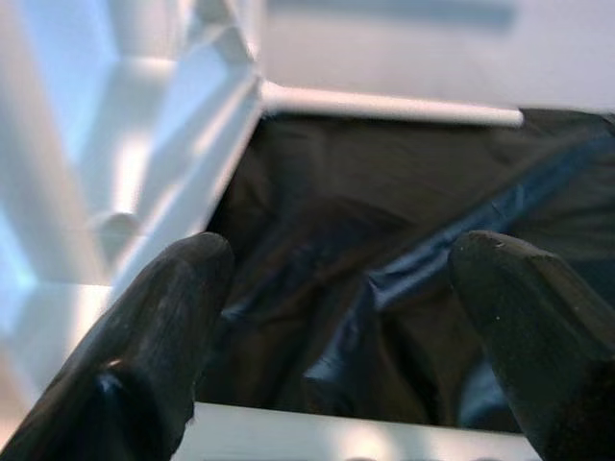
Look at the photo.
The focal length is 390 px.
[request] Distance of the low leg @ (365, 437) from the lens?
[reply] about 8 in
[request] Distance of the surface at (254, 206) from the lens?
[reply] about 15 in
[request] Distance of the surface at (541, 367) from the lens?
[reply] about 3 in
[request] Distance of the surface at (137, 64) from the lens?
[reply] about 9 in
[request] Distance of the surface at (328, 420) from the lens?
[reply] about 8 in
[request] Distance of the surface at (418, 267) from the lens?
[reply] about 12 in
